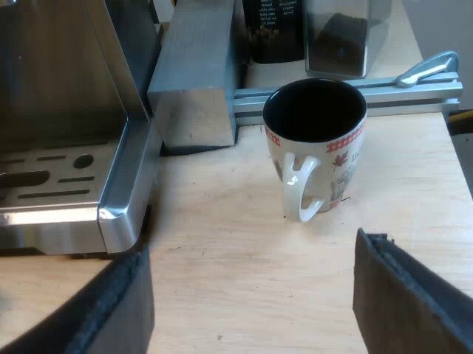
<question>Check whether the width of the white mug is under 4 cm. True or false?</question>
<answer>false</answer>
<question>How far does the rail lie from the point of view of this shot? Measure in cm.</question>
<answer>about 47.5 cm</answer>
<question>Which object lies further away from the lens, the white mug or the grey block?</question>
<answer>the grey block</answer>
<question>What is the real-world size of the white mug at its longest? Measure in cm.</question>
<answer>about 11.7 cm</answer>
